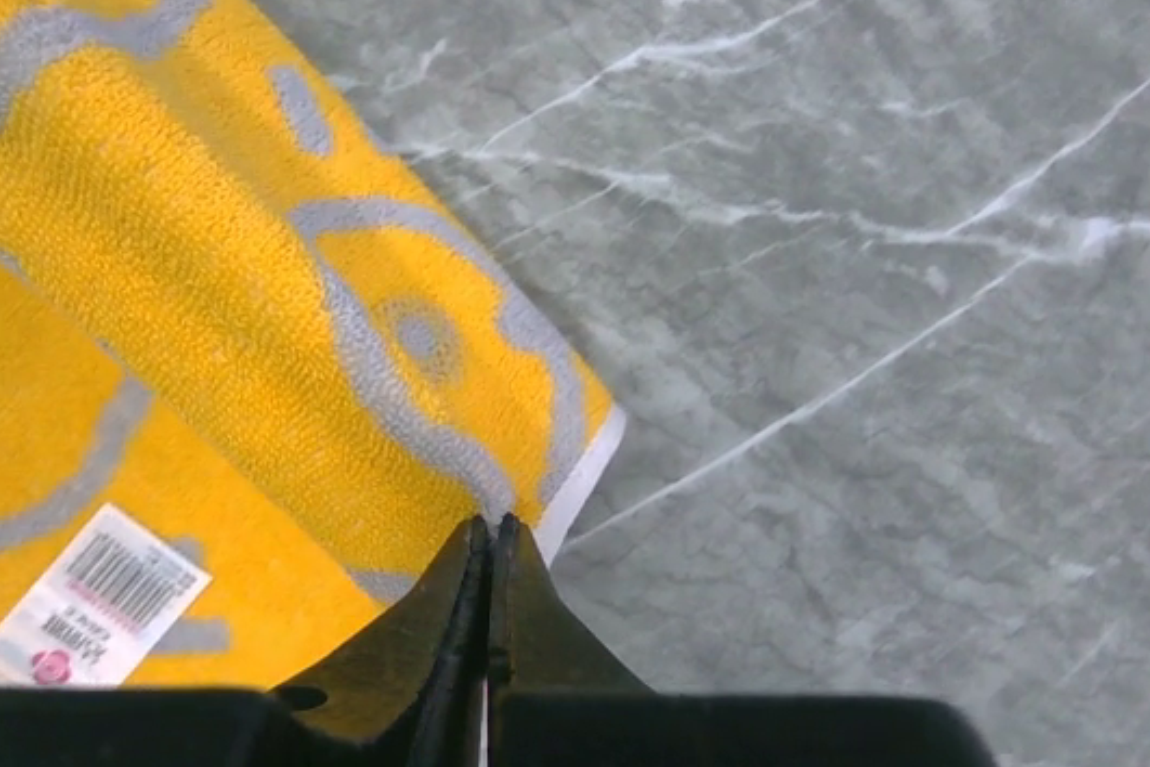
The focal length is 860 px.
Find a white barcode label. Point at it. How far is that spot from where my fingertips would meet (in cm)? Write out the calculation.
Where the fingertips would meet: pixel (492, 543), depth ≈ 14.9 cm
White barcode label: pixel (120, 583), depth ≈ 20.2 cm
Ahead = object depth - fingertip depth = 20.2 - 14.9 = 5.3 cm
Right of the fingertips ≈ -9.1 cm
Down from the fingertips ≈ 1.6 cm
Straight-line distance = sqrt(ahead^2 + right^2 + down^2) = sqrt(5.3^2 + (-9.1)^2 + 1.6^2) = 10.7 cm
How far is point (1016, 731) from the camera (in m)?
0.27
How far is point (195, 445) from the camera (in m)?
0.20
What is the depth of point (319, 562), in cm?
21.1
